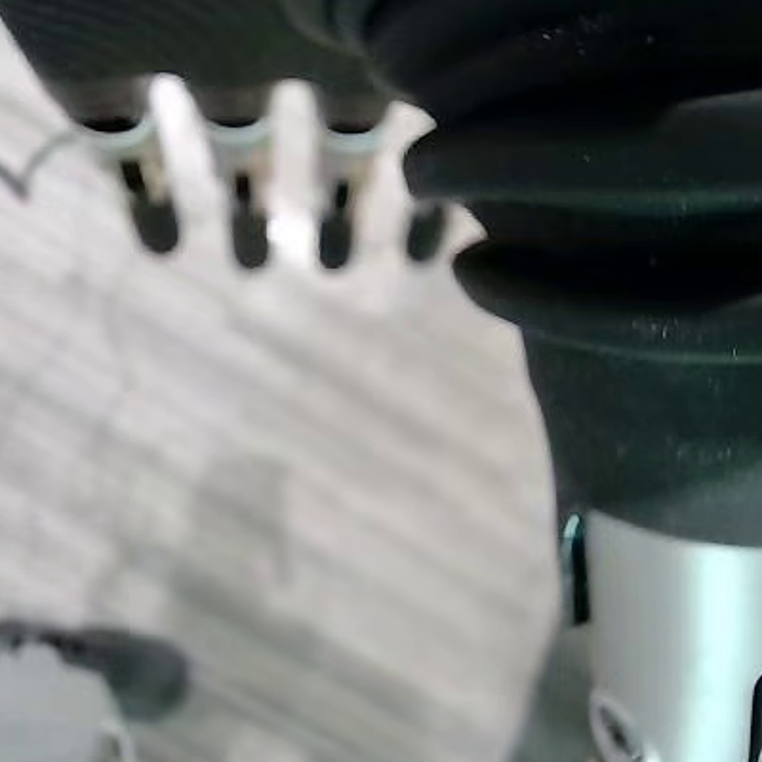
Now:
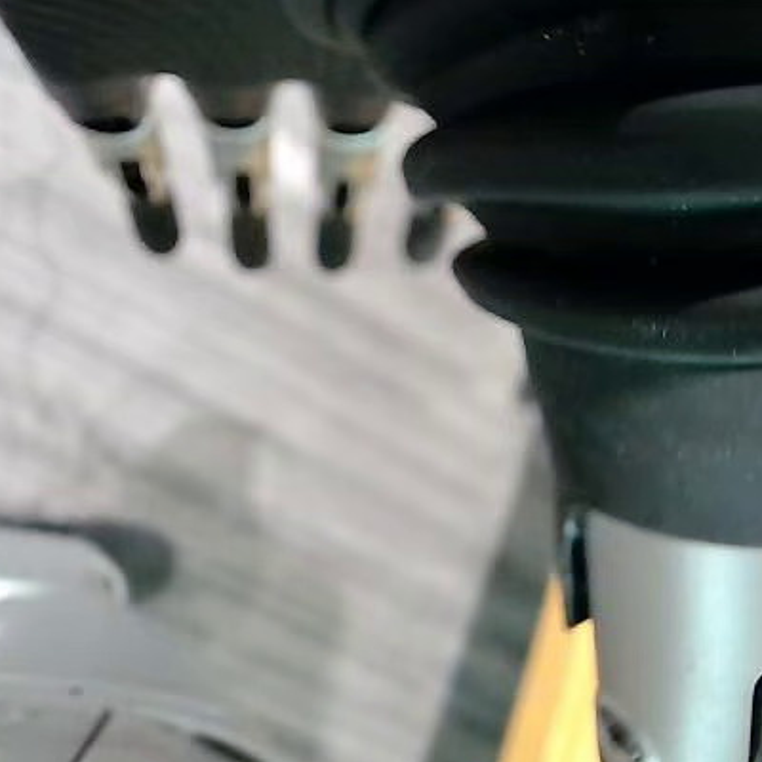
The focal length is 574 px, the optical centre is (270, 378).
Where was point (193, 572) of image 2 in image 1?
[208, 690]
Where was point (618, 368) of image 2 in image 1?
on the gripper
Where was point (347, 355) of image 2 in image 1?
[379, 457]
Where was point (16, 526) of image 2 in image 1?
[30, 634]
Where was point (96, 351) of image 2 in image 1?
[124, 449]
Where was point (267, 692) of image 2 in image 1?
out of view
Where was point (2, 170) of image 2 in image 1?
[46, 270]
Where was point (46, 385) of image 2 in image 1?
[72, 484]
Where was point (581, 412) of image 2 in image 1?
on the gripper
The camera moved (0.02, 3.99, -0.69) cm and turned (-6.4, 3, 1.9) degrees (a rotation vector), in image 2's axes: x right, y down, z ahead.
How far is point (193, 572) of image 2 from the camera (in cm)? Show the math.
Match in image 1: (208, 690)
Lens distortion: small
With the camera's turn undone = (208, 690) rotated by (6.4, -3, -1.9) degrees = (190, 615)
Parallax in y = 615 − 572 = 43 px
Pixels from centre = 615 − 378 = 237 px
Depth = (focal length × move down − pixels from centre × move ahead) ÷ parallax = (574 × 3.99 − 237 × (-0.69)) ÷ 43 = (2290.26 − (-163.53)) ÷ 43 = 2453.79 ÷ 43 = 57.1 cm
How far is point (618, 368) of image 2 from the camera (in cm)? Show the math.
Match in image 1: it moves with the camera, so can't triangulate
Depth by eye ≈ 6.9 cm
